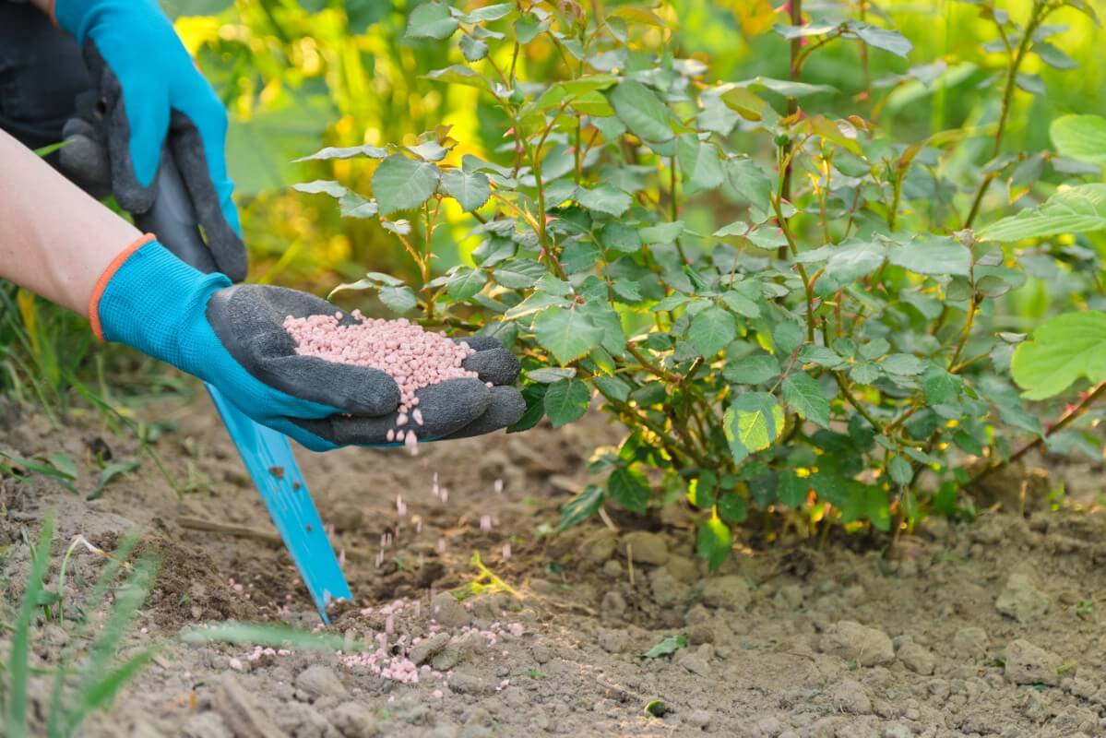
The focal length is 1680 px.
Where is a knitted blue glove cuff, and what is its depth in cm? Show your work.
Position in the image: (155, 304)
Edges: (109, 267), (206, 367)
Apparent span = √((206 − 109)² + (367 − 267)²) = 139 px
Real span ≈ 7.5 cm
Distance from the camera = focal length × real span ÷ apparent span = 1680 × 7.5 ÷ 139 = 90.6 cm
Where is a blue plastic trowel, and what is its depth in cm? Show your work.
Position in the image: (241, 427)
Edges: (161, 151), (327, 623)
Apparent span = √((327 − 161)² + (623 − 151)²) = 500 px
Real span ≈ 29.6 cm
Distance from the camera = focal length × real span ÷ apparent span = 1680 × 29.6 ÷ 500 = 99.5 cm
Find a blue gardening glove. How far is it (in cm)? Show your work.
Position in the image: (271, 359)
Edges: (95, 292), (506, 425)
Apparent span = √((506 − 95)² + (425 − 292)²) = 432 px
Real span ≈ 22.6 cm
Distance from the camera = focal length × real span ÷ apparent span = 1680 × 22.6 ÷ 432 = 87.9 cm
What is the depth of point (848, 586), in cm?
101.5
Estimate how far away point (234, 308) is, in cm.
88.0
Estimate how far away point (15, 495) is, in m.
0.965
